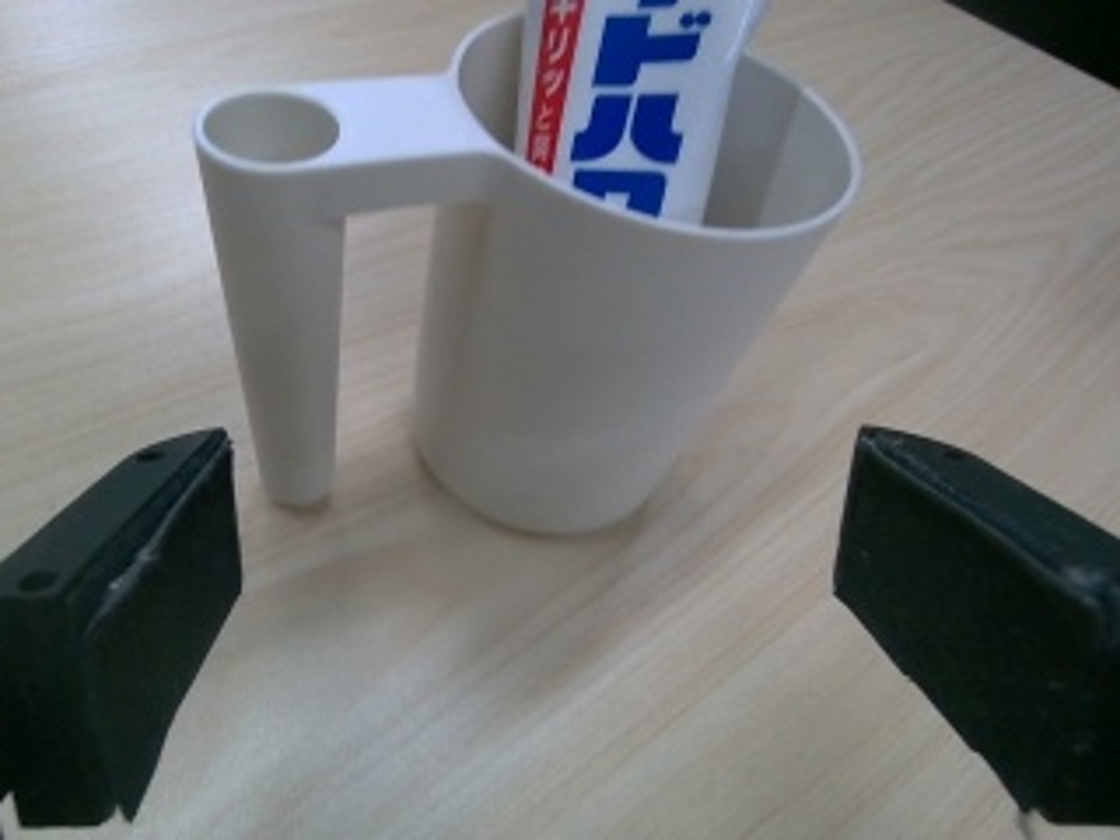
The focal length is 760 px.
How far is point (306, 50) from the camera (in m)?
0.321
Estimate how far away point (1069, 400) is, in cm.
25.8
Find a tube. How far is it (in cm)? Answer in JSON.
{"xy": [635, 99], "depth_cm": 13.5}
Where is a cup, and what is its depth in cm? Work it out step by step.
Position in the image: (617, 330)
Edges: (231, 334), (843, 216)
Span in pixels = sqrt((843 - 231)^2 + (334 - 216)^2) = 623 px
Real span ≈ 10.5 cm
Depth = focal length * real span / span in pixels = 760 * 10.5 / 623 = 12.8 cm
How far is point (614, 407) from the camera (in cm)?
15.0
